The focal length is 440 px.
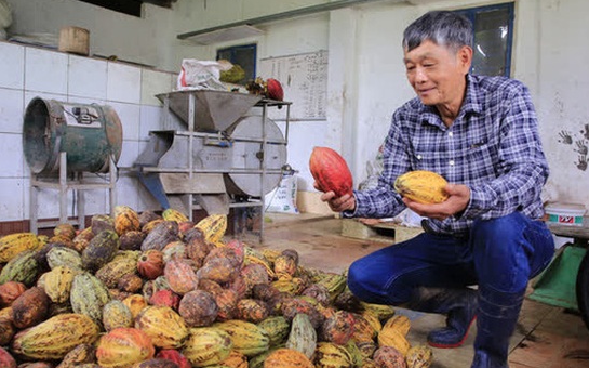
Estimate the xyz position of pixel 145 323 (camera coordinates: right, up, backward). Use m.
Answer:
(-0.47, -0.44, -1.43)

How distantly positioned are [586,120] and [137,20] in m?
8.25

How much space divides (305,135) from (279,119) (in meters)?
0.61

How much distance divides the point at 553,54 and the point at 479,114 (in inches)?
162

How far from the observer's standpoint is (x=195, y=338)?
144cm

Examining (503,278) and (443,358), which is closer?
(503,278)

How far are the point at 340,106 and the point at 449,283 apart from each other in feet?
16.0

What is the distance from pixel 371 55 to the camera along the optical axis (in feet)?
21.6

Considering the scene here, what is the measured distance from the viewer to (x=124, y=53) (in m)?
8.90

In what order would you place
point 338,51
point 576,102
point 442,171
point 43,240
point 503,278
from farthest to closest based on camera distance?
point 338,51, point 576,102, point 43,240, point 442,171, point 503,278

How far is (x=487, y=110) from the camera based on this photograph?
1.74 meters

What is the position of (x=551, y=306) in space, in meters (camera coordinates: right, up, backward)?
(1.63, -0.78, -2.75)

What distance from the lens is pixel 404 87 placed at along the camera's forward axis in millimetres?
6256

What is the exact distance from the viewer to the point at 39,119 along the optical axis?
404 centimetres

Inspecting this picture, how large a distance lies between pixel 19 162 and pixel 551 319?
4366 mm

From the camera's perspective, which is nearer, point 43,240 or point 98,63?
point 43,240

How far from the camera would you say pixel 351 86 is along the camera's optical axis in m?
6.60

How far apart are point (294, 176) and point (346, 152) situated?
1.13 meters

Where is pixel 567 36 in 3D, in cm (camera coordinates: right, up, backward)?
(313, 169, -490)

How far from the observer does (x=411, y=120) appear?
2.00 m

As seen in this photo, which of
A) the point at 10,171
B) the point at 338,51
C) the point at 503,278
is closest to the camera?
the point at 503,278

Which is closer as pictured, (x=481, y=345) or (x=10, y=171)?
(x=481, y=345)

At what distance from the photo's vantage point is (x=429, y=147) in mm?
1927
